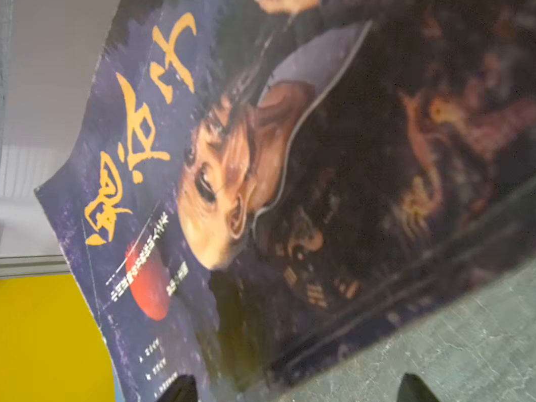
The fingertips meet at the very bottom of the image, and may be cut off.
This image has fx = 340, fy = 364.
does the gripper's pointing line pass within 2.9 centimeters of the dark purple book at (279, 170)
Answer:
nope
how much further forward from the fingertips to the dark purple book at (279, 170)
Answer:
0.017 meters
